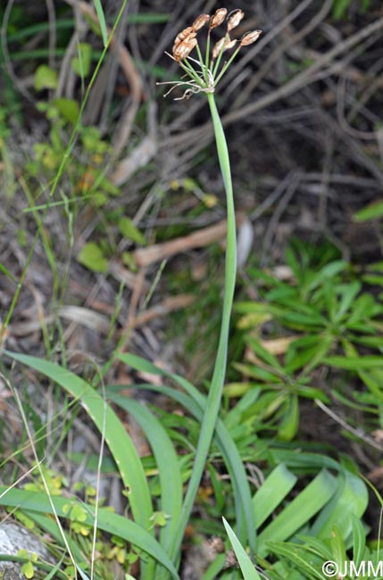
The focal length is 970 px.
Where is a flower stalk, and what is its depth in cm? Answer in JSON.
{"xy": [208, 84], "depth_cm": 86.7}
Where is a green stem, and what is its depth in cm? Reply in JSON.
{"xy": [223, 335], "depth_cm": 97.1}
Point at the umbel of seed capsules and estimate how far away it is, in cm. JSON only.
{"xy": [212, 22], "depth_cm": 86.2}
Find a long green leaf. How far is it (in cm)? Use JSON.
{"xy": [221, 440], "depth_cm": 107.4}
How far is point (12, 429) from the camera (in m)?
1.187
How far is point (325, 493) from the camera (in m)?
1.111
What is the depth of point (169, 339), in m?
1.584
